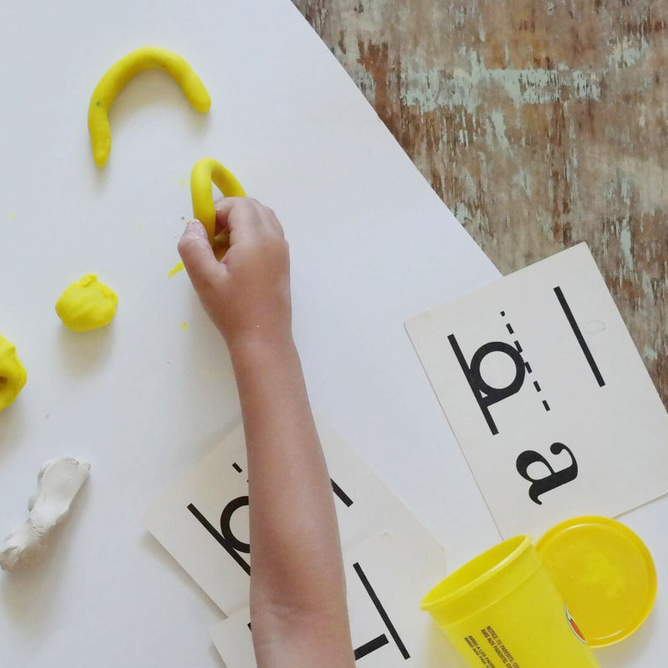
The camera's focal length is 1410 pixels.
Does the white flashcard located at (225, 515) fit in 5 cm of space side to side? Yes or no?
No.

Tell me how long the white flashcard located at (225, 515) is, end to end. Reply in plain English.
The longest visible dimension of the white flashcard located at (225, 515) is 13.8 cm.

To grasp the yellow container lid located at (600, 576), what opening width is needed? Reply in plain English.
Measured across, the yellow container lid located at (600, 576) comes to 7.0 cm.

Q: distance between the yellow play dough located at (122, 79) and the yellow container lid located at (600, 576)? Reply in plain English.
The estimated distance from the yellow container lid located at (600, 576) to the yellow play dough located at (122, 79) is 37.4 cm.

3.1 cm: is the yellow play dough located at (122, 79) wider than that? Yes or no?
Yes.

Tell me the distance from the viewpoint to the white flashcard located at (225, 515). Reply in plain English.
The depth of the white flashcard located at (225, 515) is 76.8 cm.

